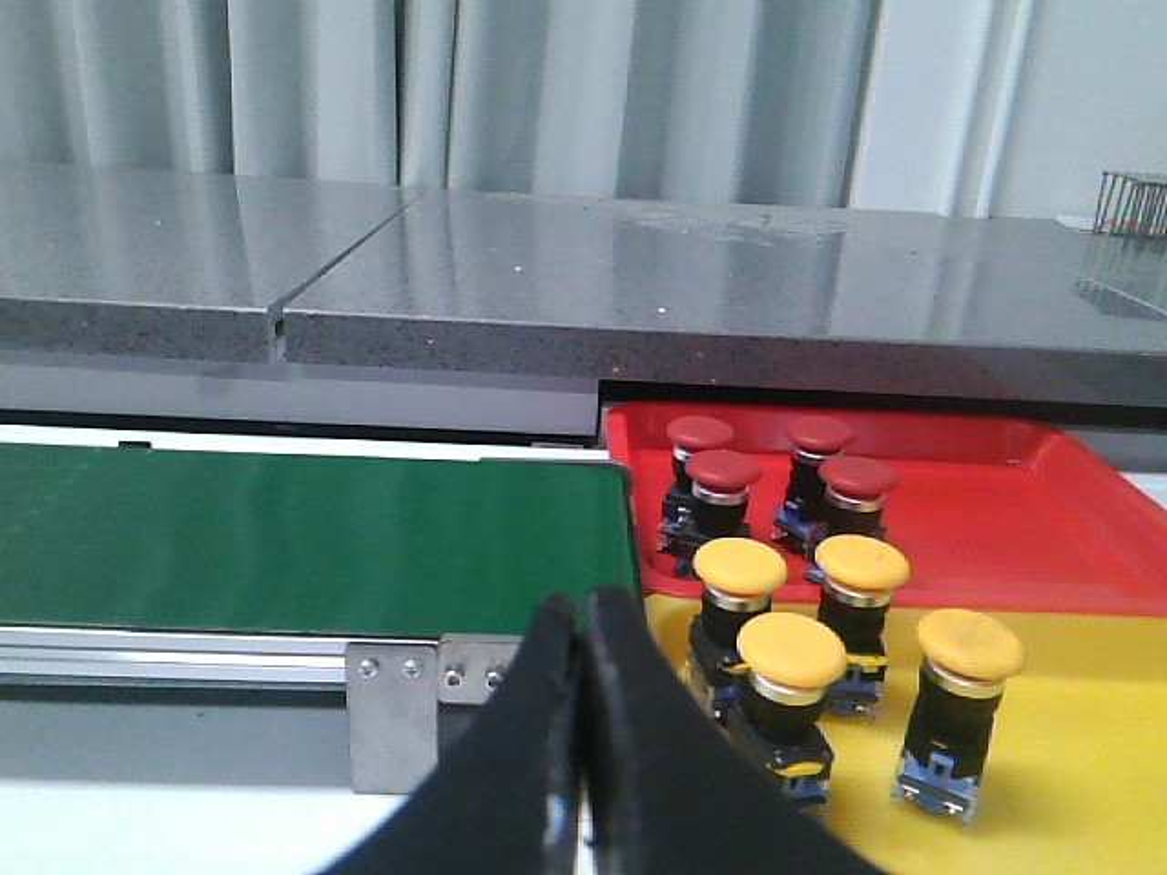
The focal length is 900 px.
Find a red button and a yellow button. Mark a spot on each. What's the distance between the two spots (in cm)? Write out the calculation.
Red button: at (719, 469), depth ~ 44.9 cm
Yellow button: at (739, 566), depth ~ 36.7 cm
Gap in the image plane ~ 3.5 cm
Depth gap = 44.9 - 36.7 = 8.2 cm
Total distance = sqrt(gap in the image plane**2 + depth gap**2) = sqrt(3.5**2 + 8.2**2) = 8.9 cm
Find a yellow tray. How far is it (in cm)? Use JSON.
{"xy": [1076, 770], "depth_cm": 37.2}
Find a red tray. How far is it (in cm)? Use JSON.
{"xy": [1007, 514], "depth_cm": 58.1}
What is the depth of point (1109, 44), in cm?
113.5
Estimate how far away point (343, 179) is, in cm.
119.2
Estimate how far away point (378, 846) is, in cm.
6.4
